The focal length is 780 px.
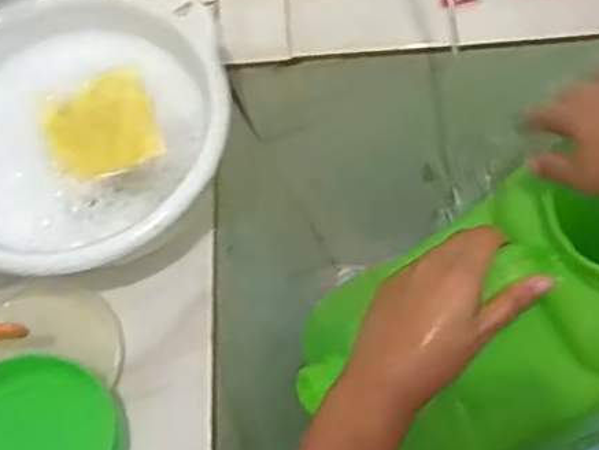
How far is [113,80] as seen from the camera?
592 mm

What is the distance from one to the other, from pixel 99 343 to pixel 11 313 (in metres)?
0.062

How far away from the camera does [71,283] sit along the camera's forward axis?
1.887 feet

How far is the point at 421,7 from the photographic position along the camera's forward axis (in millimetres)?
636

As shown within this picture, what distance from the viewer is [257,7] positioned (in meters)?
0.660

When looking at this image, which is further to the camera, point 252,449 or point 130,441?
point 252,449

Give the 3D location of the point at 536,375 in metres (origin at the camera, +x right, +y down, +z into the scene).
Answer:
(0.160, 0.101, 0.506)

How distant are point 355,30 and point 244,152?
0.549 ft

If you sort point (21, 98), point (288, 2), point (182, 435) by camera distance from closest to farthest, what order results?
point (182, 435) < point (21, 98) < point (288, 2)

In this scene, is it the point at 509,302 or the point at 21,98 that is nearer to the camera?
the point at 509,302

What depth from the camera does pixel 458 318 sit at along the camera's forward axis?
43.7 cm

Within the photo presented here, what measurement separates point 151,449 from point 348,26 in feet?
1.165

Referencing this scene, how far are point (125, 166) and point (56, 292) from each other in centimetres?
9.9

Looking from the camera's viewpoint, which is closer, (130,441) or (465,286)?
(465,286)

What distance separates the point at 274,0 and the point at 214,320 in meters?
0.273

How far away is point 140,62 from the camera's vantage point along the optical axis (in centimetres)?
59.1

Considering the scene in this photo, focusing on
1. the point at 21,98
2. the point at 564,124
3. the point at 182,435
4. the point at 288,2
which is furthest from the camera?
the point at 288,2

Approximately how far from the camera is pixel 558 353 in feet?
1.648

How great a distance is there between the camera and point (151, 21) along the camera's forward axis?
572mm

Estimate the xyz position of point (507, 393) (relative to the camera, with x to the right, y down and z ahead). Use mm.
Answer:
(141, 114, 511)

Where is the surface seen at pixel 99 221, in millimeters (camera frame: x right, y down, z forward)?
(-129, -1, 546)

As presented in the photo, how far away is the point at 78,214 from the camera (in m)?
0.554

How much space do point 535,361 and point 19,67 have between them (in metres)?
0.412
